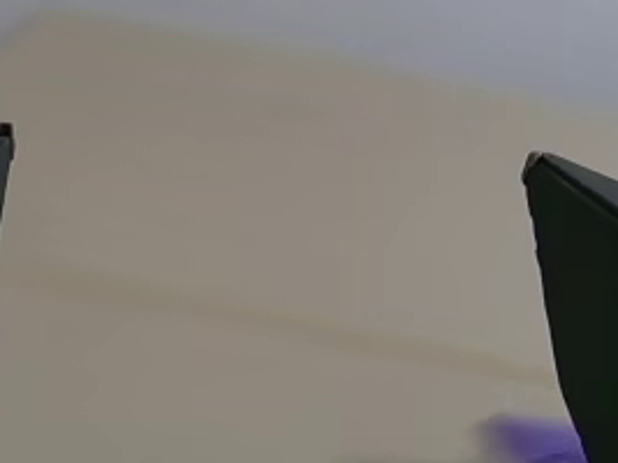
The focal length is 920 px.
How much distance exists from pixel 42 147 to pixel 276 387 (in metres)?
0.32

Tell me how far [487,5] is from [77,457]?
0.74m

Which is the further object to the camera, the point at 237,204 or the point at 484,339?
the point at 237,204

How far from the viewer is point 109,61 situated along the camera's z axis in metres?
0.91

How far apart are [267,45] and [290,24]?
0.124 ft

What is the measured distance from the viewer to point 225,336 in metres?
0.53

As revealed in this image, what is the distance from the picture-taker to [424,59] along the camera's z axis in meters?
1.03

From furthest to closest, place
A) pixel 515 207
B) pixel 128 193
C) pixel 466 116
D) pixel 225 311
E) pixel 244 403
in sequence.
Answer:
pixel 466 116 → pixel 515 207 → pixel 128 193 → pixel 225 311 → pixel 244 403

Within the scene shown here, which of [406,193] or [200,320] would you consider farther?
[406,193]

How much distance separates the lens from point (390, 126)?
88.8 centimetres

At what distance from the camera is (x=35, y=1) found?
977 mm

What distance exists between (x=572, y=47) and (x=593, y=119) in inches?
3.38

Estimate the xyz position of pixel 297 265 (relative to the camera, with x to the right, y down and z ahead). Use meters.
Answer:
(-0.009, 0.022, 0.622)

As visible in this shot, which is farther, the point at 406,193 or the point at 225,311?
the point at 406,193

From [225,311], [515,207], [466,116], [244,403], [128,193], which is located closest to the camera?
[244,403]

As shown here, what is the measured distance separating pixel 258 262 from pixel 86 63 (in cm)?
38.5

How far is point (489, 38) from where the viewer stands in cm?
102.3

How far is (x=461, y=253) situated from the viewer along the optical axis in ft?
2.25

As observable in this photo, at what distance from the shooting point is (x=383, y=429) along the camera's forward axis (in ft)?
1.62

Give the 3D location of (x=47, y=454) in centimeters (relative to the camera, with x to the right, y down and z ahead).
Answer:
(-12.2, 10.4, 42.4)

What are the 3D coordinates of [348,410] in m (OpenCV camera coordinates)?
(0.019, 0.094, 0.502)

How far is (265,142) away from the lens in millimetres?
799

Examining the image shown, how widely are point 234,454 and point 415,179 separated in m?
0.39
